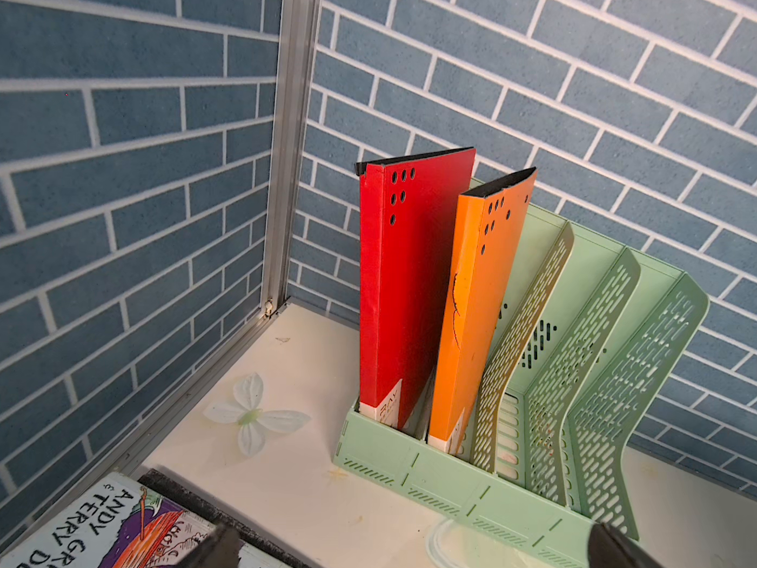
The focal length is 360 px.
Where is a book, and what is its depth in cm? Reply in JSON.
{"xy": [412, 189], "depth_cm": 30.4}
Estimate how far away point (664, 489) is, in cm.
57.9
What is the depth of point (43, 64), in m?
0.22
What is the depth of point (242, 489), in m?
0.37
